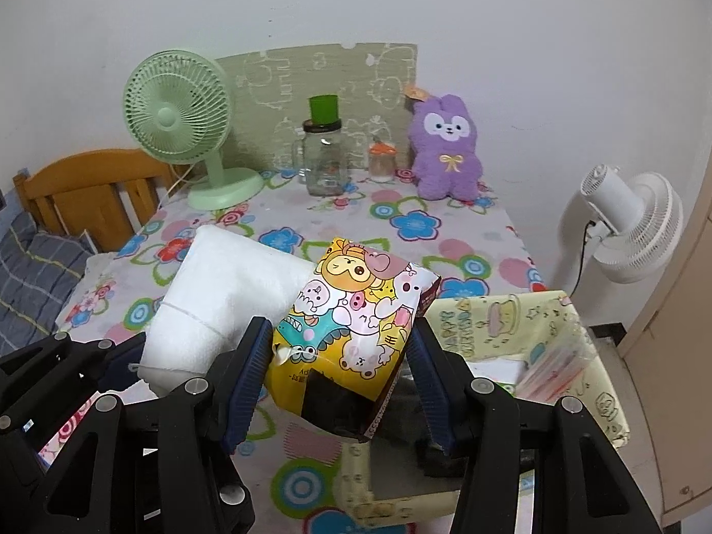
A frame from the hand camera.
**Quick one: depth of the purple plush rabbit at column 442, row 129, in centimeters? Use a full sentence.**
From where the picture was taken, the purple plush rabbit at column 442, row 129 is about 53.7 cm away.

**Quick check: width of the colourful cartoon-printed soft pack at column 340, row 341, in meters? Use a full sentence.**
To grasp the colourful cartoon-printed soft pack at column 340, row 341, the gripper must open about 0.045 m.

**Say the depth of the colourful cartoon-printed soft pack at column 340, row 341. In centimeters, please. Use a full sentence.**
The camera sees the colourful cartoon-printed soft pack at column 340, row 341 at a depth of 11.0 cm.

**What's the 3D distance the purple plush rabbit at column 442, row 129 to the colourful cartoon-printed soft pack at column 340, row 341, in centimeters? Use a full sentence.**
distance from the purple plush rabbit at column 442, row 129 to the colourful cartoon-printed soft pack at column 340, row 341 is roughly 53.2 cm

